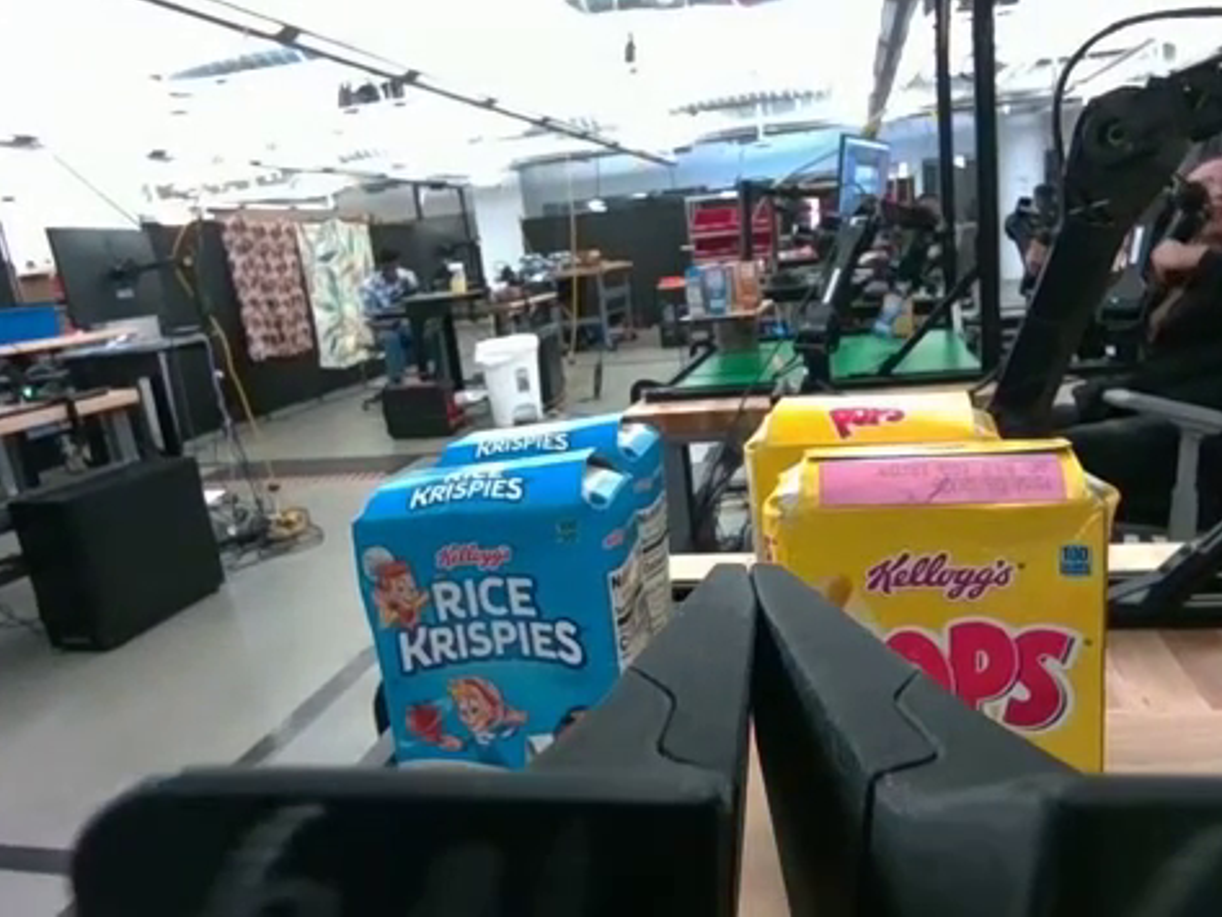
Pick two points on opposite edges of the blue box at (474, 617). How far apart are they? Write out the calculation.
Real span ~ 7.7 cm
Opposite edges: (374, 629), (633, 600)
Span in pixels = sqrt((633 - 374)**2 + (629 - 600)**2) = 261 px
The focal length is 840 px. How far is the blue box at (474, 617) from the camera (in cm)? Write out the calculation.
Distance from the camera = focal length * real span / span in pixels = 840 * 7.7 / 261 = 24.8 cm
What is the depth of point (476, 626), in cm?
23.8
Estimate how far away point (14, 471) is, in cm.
340.3
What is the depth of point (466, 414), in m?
5.63
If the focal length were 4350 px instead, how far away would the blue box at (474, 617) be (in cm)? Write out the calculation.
Distance from the camera = focal length * real span / span in pixels = 4350 * 7.7 / 261 = 128.3 cm
